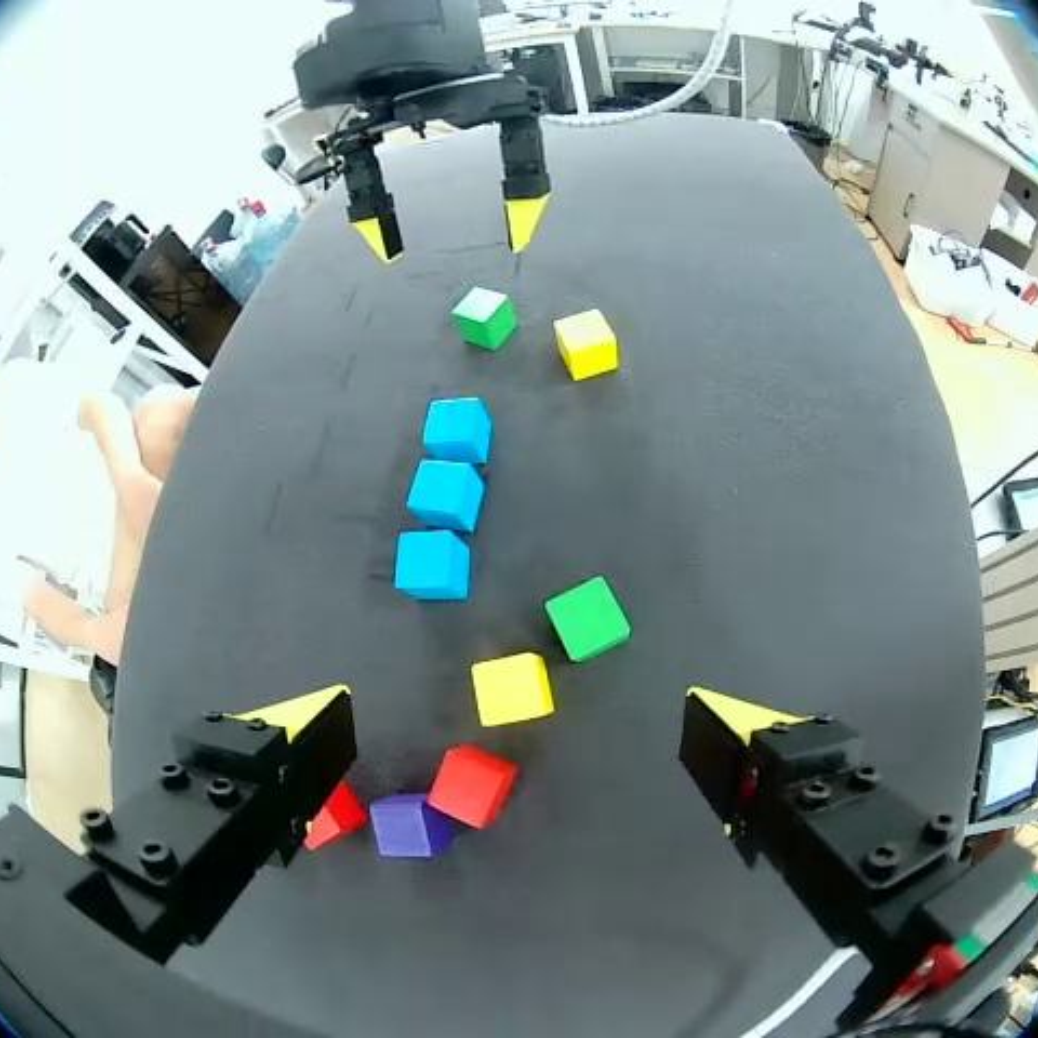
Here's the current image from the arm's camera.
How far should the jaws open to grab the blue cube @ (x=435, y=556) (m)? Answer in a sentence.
To grasp the blue cube @ (x=435, y=556), the gripper must open about 0.039 m.
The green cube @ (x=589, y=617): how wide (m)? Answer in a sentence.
Edge to edge, the green cube @ (x=589, y=617) spans 0.030 m.
